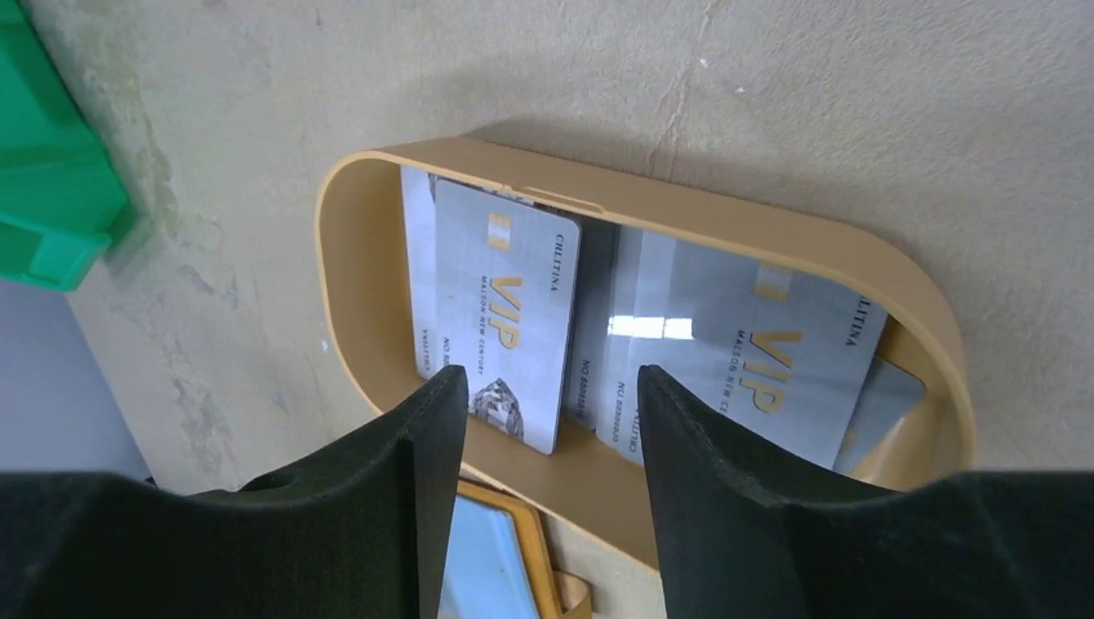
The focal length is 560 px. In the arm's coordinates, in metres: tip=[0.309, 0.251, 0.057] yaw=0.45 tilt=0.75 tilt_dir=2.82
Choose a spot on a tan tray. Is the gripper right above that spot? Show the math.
Tan tray: at (582, 484)
Where the gripper would land: (612, 332)
Offset right in the picture ~ -0.001 m
Offset up in the picture ~ -0.050 m
Picture right, in the arm's axes = (cos(yaw), sin(yaw)) = (cos(0.45), sin(0.45)) = (0.900, 0.435)
Picture up, in the arm's axes = (-sin(yaw), cos(yaw)) = (-0.435, 0.900)
Move = offset right * picture right + offset up * picture up = -0.001 * (0.900, 0.435) + (-0.050) * (-0.435, 0.900) = (0.021, -0.045) m
New position = tip + move = (0.309, 0.251) + (0.021, -0.045) = (0.330, 0.206) m
Length of the move = sqrt(0.021**2 + (-0.045)**2) = 0.050 m
Lined up (within 0.02 m)? 0.050 >= 0.02, so no
